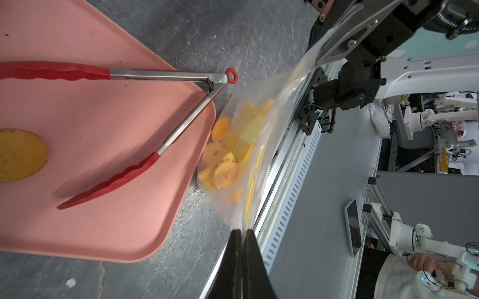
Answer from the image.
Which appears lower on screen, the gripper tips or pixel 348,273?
Pixel 348,273.

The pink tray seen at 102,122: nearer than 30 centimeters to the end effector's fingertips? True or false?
True.

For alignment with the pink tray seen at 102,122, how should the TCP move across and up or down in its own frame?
15.4 centimeters to the left / 2.5 centimeters up.

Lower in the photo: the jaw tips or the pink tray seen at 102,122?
The jaw tips.

